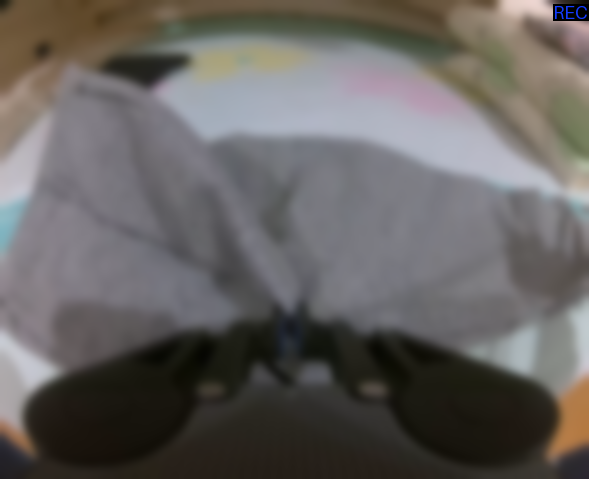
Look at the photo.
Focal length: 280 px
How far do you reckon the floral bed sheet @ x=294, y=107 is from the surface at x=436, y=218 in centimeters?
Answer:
24.6
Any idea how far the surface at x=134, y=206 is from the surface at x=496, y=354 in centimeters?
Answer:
29.8
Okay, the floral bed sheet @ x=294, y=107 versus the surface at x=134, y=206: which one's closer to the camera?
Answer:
surface at x=134, y=206
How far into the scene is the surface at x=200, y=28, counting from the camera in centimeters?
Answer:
69.6
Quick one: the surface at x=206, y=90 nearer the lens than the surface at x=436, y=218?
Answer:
no
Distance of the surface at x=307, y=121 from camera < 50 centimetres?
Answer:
yes
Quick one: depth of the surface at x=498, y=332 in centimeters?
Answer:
16.5
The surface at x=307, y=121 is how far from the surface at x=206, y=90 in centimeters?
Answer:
19.6
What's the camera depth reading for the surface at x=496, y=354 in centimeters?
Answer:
15.4
